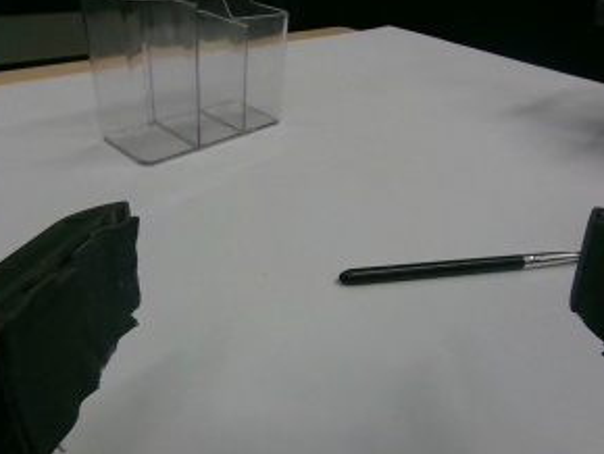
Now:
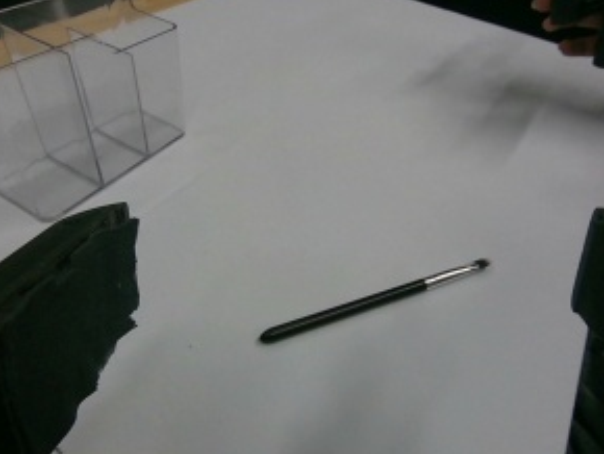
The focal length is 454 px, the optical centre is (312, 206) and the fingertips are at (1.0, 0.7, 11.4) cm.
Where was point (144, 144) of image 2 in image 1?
[242, 123]
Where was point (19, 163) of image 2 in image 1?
[131, 124]
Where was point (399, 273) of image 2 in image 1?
[492, 250]
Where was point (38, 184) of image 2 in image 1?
[143, 139]
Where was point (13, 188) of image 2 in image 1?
[121, 139]
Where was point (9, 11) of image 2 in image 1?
out of view
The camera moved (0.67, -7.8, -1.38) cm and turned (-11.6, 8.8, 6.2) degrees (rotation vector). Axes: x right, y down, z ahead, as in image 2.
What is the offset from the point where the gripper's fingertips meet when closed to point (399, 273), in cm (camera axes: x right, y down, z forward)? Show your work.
Same point in image 1: (492, 250)
Lens distortion: small
Corrected for the turn = (492, 250) rotated by (11.6, -8.8, -6.2) degrees = (415, 143)
Shift in y = 143 - 273 = -130 px
Pixels from centre = 143 - 206 = -63 px
Depth = (focal length * move down - pixels from centre * move ahead) / shift = (454 * (-7.8) - (-63) * (-1.38)) / (-130) = (-3541.2 - 86.94) / (-130) = -3628.14 / (-130) = 27.9 cm
Right of the camera = (x - centre x) * depth / focal length = (399 - 312) * 27.9 / 454 = 5.3 cm
Down from the camera = (y - centre y) * depth / focal length = (273 - 206) * 27.9 / 454 = 4.1 cm
Offset = (right, down, depth) - fingertips = (5.3, 4.1, 27.9) - (1.0, 0.7, 11.4) = (4.3, 3.4, 16.5) cm
Between the fingers? no
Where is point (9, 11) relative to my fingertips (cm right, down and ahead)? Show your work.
Same point in image 1: out of view, so can't triangulate
Depth by eye ≈ 25.6 cm
Right of the camera ≈ -17.3 cm
Down from the camera ≈ -11.2 cm
Offset = (right, down, depth) - fingertips = (-17.3, -11.2, 25.6) - (1.0, 0.7, 11.4) = (-18.3, -11.9, 14.2) cm
Between the fingers? no
